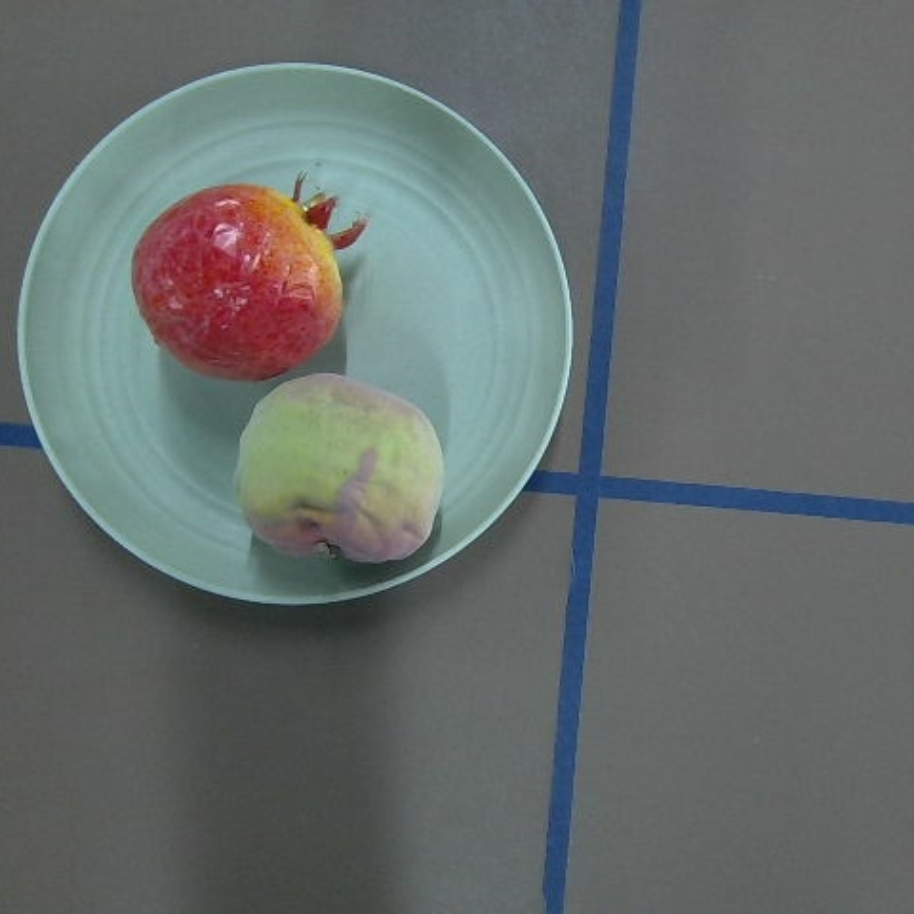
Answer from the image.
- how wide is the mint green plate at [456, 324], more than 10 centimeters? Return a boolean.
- true
